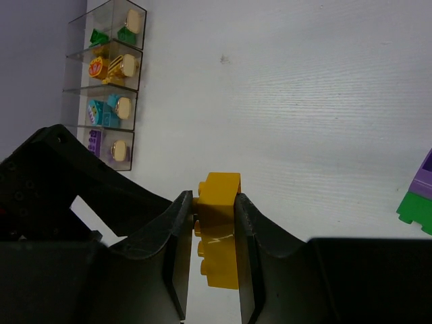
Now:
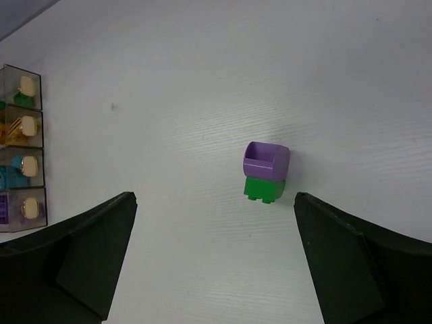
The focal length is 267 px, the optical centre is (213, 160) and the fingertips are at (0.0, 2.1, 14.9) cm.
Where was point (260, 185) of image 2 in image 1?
[428, 208]
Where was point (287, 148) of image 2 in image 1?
out of view
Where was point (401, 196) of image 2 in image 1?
out of view
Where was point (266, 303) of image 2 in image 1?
out of view
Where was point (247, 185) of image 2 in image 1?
[405, 202]
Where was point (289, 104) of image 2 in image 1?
out of view
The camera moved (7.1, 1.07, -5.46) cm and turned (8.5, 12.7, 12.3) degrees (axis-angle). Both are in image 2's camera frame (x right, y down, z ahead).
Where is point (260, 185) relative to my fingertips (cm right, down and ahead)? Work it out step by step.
Same point in image 1: (428, 208)
Lens distortion: small
Without the rotation = (428, 208) rotated by (-8.5, -12.7, -12.3) degrees = (356, 204)
Parallax in x = 356 - 260 = 96 px
Pixels from centre = 356 - 213 = 143 px
Depth = (focal length × move right - pixels from centre × move ahead) / parallax = (267 × 7.1 - 143 × (-5.46)) / 96 = (1895.7 - (-780.78)) / 96 = 2676.48 / 96 = 27.9 cm
Right of the camera = (x - centre x) × depth / focal length = (260 - 213) × 27.9 / 267 = 4.9 cm
Down from the camera = (y - centre y) × depth / focal length = (185 - 160) × 27.9 / 267 = 2.6 cm
Offset = (right, down, depth) - fingertips = (4.9, 2.6, 27.9) - (0.0, 2.1, 14.9) = (4.9, 0.5, 13.0) cm
Between the fingers? no
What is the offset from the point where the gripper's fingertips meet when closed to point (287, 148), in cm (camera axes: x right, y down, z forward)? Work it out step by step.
Same point in image 1: out of view, so can't triangulate
Depth by eye ≈ 29.5 cm
Right of the camera = (x - centre x) × depth / focal length = (287 - 213) × 29.5 / 267 = 8.2 cm
Down from the camera = (y - centre y) × depth / focal length = (148 - 160) × 29.5 / 267 = -1.3 cm
Offset = (right, down, depth) - fingertips = (8.2, -1.3, 29.5) - (0.0, 2.1, 14.9) = (8.2, -3.4, 14.6) cm
Between the fingers? no
